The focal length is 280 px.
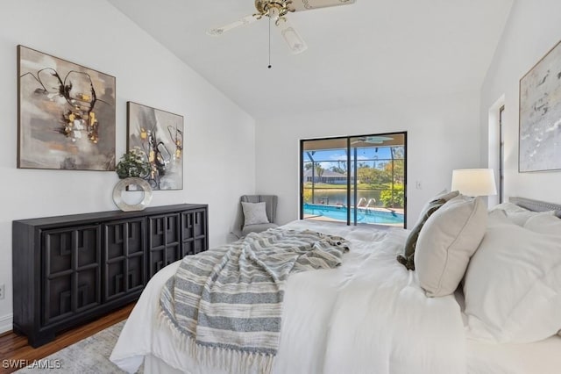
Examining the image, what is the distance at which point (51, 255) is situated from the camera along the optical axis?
213cm

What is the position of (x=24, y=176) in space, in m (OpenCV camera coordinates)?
(-2.10, -0.09, 2.32)

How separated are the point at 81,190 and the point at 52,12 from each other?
157cm

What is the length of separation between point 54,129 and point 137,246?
126 cm

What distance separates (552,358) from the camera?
91 cm

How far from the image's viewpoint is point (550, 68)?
173cm

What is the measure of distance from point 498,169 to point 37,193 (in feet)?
15.4

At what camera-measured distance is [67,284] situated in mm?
2230

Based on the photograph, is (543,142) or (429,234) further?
(543,142)

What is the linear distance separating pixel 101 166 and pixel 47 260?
3.50ft

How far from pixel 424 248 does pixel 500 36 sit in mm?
2816

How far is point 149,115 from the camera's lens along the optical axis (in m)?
3.34

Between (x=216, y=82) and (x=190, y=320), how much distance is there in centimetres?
368

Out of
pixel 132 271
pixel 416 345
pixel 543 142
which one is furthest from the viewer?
pixel 132 271

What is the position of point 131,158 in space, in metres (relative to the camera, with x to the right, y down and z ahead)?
(-1.56, -0.30, 2.96)

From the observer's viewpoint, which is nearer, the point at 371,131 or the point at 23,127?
the point at 23,127

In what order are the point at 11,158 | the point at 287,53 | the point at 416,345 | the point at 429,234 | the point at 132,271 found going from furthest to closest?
the point at 287,53
the point at 132,271
the point at 11,158
the point at 429,234
the point at 416,345

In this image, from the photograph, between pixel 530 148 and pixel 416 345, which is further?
pixel 530 148

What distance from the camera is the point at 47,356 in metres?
1.95

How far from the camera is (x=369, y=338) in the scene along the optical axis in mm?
1066

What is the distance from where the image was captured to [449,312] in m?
1.07

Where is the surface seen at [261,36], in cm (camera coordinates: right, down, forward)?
(-21, -170, 320)

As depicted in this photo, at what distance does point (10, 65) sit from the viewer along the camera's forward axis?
221cm
